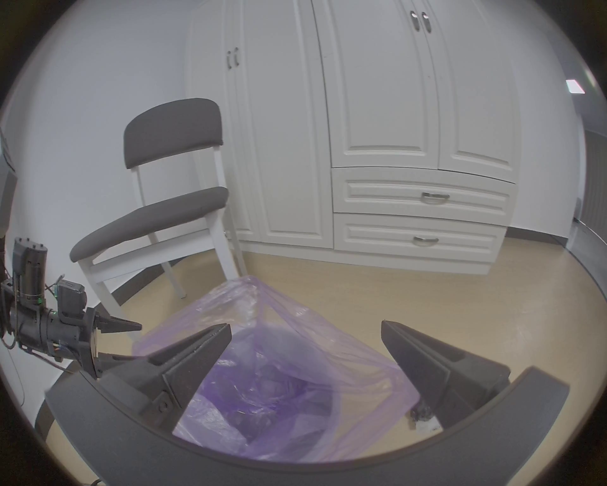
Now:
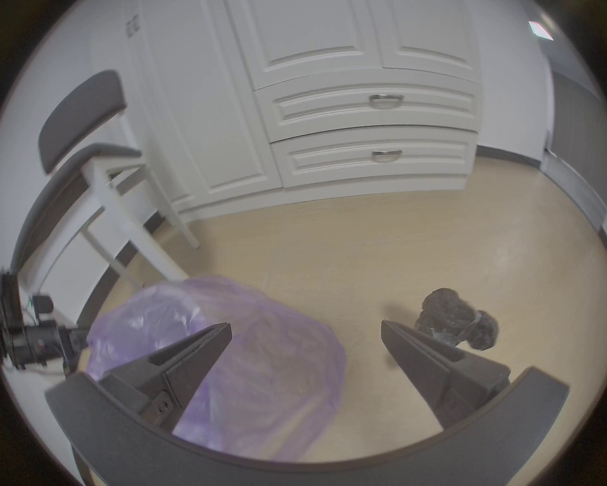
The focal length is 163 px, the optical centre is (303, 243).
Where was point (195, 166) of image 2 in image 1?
[263, 210]
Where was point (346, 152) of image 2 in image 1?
[393, 233]
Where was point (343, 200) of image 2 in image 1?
[381, 271]
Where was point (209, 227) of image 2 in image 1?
[259, 262]
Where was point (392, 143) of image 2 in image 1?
[432, 232]
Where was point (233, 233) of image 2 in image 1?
[282, 275]
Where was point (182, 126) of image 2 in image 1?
[262, 174]
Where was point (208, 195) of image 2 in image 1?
[266, 236]
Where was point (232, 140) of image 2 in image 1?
[302, 200]
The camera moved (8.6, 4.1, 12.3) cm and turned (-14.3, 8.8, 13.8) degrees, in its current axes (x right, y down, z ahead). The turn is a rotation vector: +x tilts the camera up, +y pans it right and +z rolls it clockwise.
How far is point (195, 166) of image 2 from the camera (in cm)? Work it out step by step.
Same point in image 1: (263, 210)
Lens distortion: too large to triangulate
Depth by eye ≈ 57.8 cm
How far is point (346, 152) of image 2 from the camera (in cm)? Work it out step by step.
Same point in image 1: (393, 233)
Lens distortion: too large to triangulate
Depth by eye ≈ 51.3 cm
